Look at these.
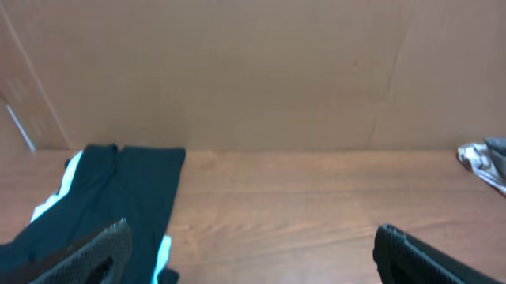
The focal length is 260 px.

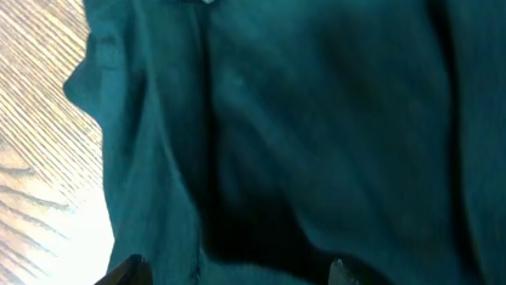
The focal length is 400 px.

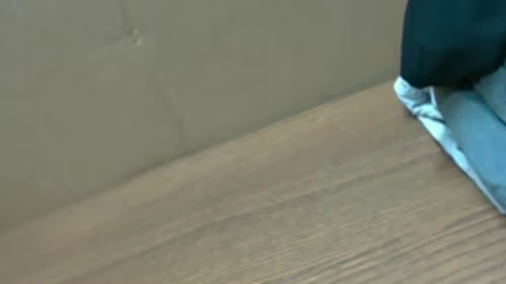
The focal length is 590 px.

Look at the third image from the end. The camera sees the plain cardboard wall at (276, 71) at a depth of 0.576 m.
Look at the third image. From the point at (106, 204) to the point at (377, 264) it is 0.344 m.
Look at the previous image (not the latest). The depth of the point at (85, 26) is 0.212 m.
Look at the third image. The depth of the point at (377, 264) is 0.385 m.
